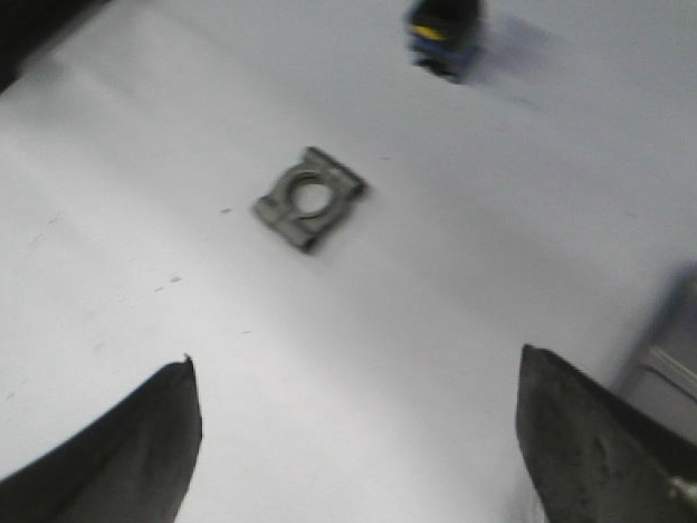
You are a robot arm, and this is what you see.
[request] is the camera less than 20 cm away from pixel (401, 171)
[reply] No.
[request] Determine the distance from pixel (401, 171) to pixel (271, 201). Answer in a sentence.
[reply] Measured in 3D, the distance from pixel (401, 171) to pixel (271, 201) is 7.3 cm.
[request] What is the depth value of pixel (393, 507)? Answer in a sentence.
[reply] In camera coordinates, pixel (393, 507) has a depth of 23.6 cm.
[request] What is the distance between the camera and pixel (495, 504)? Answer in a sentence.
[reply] The distance between the camera and pixel (495, 504) comes out to 23.2 cm.
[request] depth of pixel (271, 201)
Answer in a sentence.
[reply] Relative to the camera, pixel (271, 201) sits at a depth of 29.4 cm.
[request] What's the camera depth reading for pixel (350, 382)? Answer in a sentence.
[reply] The camera depth at pixel (350, 382) is 26.0 cm.
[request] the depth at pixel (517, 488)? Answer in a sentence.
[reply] From where the picture was taken, pixel (517, 488) is about 23.3 cm away.
